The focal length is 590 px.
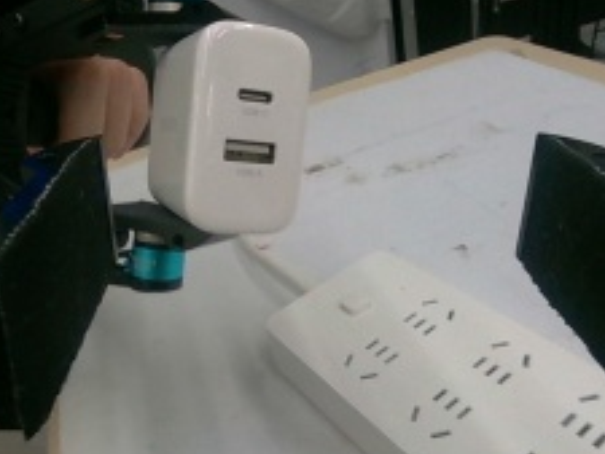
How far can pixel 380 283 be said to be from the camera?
1.038ft

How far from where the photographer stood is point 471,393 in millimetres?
249

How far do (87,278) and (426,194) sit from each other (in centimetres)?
36.6

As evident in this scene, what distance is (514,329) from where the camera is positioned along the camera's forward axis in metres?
0.28

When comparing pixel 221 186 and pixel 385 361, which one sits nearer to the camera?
pixel 221 186

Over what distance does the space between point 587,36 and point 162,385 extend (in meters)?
1.48

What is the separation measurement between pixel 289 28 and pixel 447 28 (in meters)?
0.54

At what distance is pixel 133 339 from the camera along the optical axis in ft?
1.18

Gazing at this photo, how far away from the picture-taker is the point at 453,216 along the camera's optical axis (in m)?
0.41

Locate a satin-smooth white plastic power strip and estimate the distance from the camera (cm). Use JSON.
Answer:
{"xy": [493, 417], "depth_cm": 23.8}

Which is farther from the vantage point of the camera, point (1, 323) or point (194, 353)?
point (194, 353)

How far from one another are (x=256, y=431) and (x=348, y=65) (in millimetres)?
1832

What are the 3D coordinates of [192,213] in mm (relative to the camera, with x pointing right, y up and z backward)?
(-24, 3, -127)

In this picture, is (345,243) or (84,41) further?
(345,243)

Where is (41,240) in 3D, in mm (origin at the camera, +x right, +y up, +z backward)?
(-36, -2, -79)

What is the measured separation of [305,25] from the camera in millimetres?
1864

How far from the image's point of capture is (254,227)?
13.3cm

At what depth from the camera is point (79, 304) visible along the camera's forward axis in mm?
93
